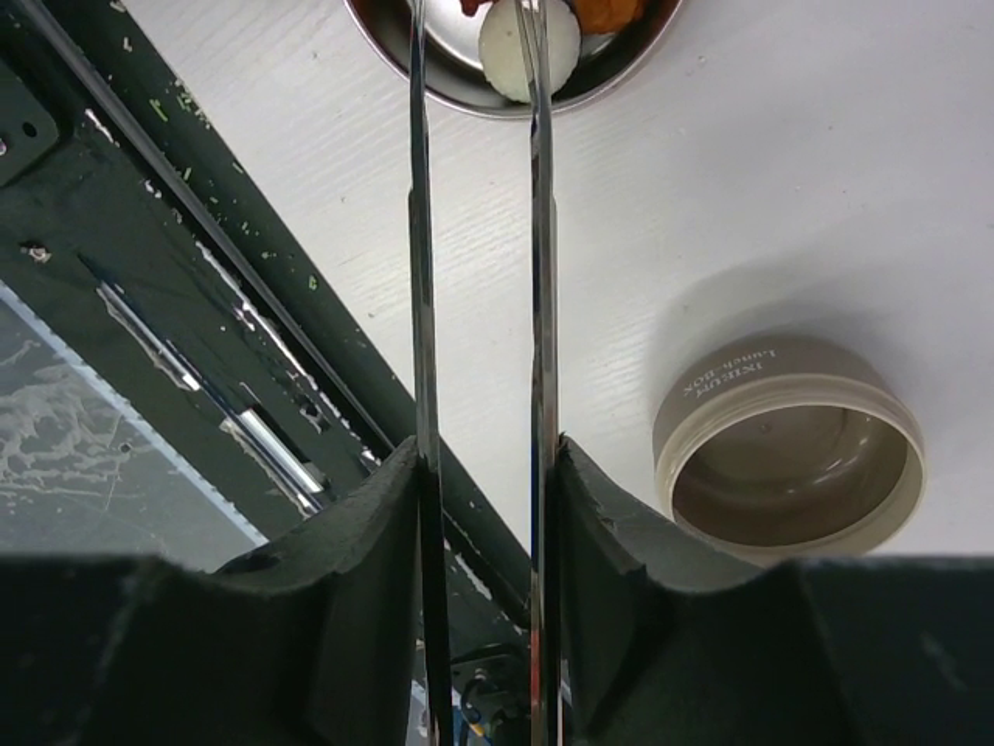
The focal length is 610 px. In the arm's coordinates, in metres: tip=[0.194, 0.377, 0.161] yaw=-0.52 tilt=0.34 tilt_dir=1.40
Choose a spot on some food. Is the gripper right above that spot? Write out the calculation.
Food: at (502, 58)
Spot straight below the gripper: (530, 234)
Error right in the picture ≈ -0.007 m
Error up in the picture ≈ 0.077 m
Picture right, in the arm's axes = (cos(yaw), sin(yaw)) = (cos(-0.52), sin(-0.52)) = (0.868, -0.497)
Picture up, in the arm's axes = (-sin(yaw), cos(yaw)) = (0.497, 0.868)
Move = error right × picture right + error up × picture up = -0.007 × (0.868, -0.497) + 0.077 × (0.497, 0.868) = (0.032, 0.070) m
Goal = tip + move = (0.194, 0.377) + (0.032, 0.070) = (0.226, 0.447) m
Distance to move = √(0.032² + 0.070²) = 0.077 m
Lined up (within 0.02 m)? 0.077 ≥ 0.02, so no
